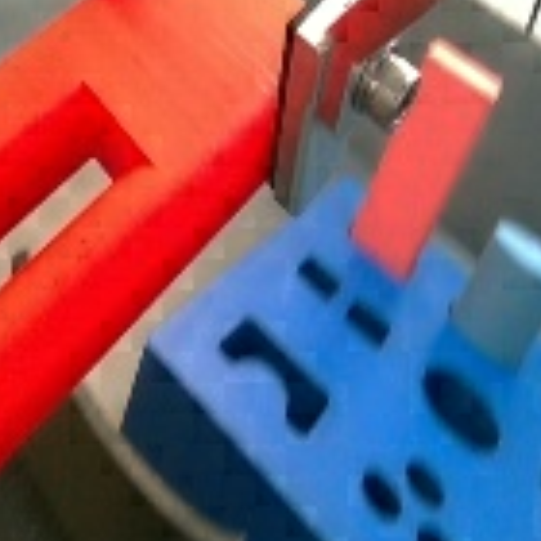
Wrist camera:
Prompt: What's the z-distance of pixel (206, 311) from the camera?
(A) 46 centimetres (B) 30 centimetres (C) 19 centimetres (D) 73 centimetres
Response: B

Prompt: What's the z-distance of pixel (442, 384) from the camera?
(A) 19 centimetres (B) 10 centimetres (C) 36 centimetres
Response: C

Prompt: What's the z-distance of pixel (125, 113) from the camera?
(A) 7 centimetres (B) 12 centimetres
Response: B

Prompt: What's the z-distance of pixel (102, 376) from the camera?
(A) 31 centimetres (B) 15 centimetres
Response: A

